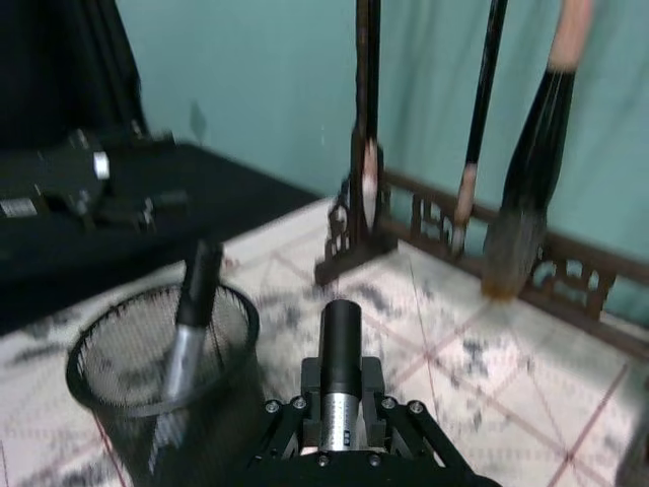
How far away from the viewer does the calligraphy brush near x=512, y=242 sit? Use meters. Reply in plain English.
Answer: Close to 0.228 metres.
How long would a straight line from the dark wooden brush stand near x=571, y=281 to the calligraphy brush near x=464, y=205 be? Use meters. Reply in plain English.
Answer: Roughly 0.078 metres.
